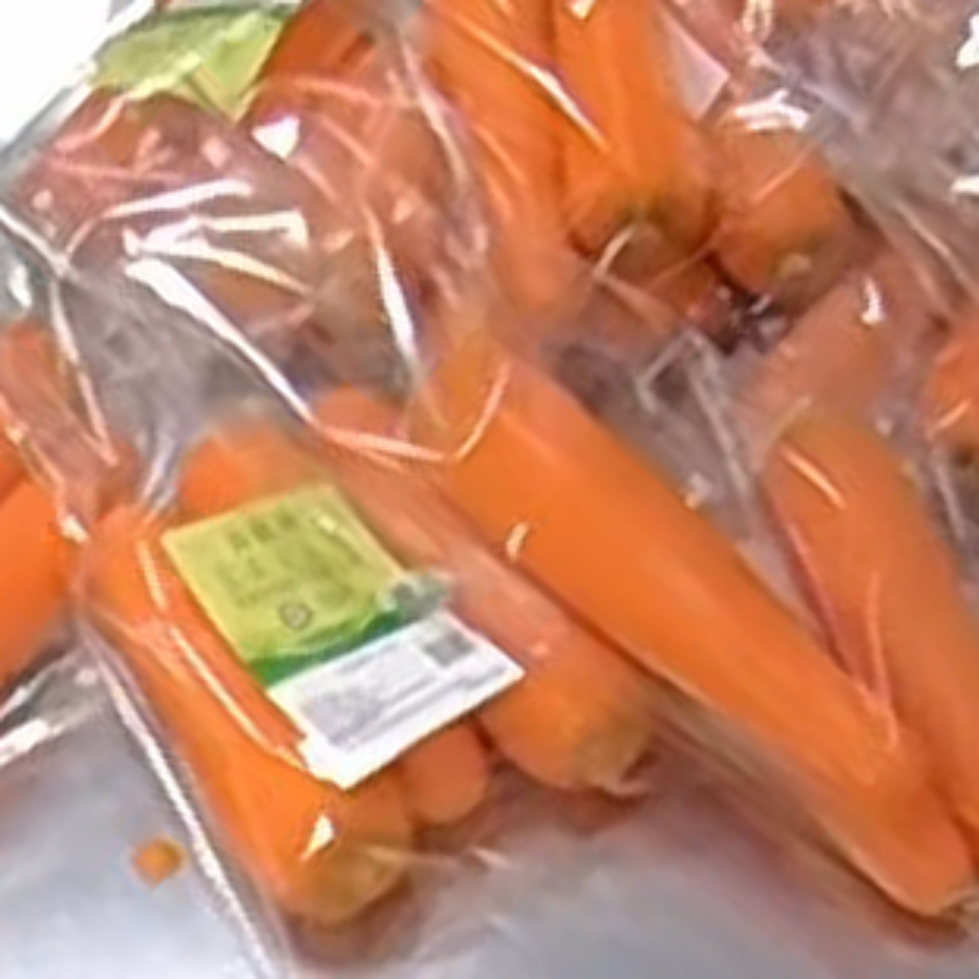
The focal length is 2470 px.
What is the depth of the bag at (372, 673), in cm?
71.0
